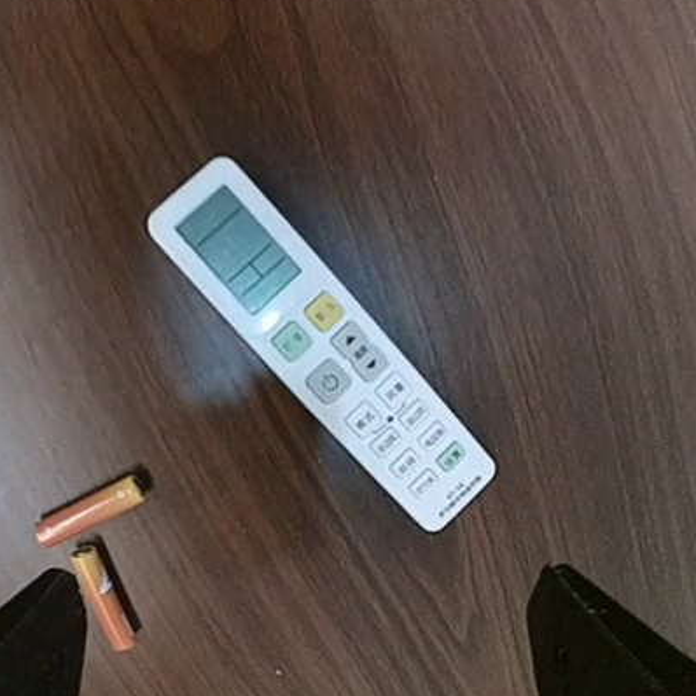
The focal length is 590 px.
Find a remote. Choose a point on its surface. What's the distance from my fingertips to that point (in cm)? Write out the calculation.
Where the fingertips would meet: at (308, 609), depth ≈ 9.2 cm
Remote: at (217, 226), depth ≈ 18.3 cm
Forward = object depth - fingertip depth = 18.3 - 9.2 = 9.1 cm
Right of the fingertips ≈ -2.7 cm
Down from the fingertips ≈ -7.5 cm
Total distance = √(forward² + right² + down²) = √(9.1² + (-2.7)² + (-7.5)²) = 12.1 cm
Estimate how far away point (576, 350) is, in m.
0.23
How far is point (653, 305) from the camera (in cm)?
23.6
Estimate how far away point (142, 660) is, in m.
0.20
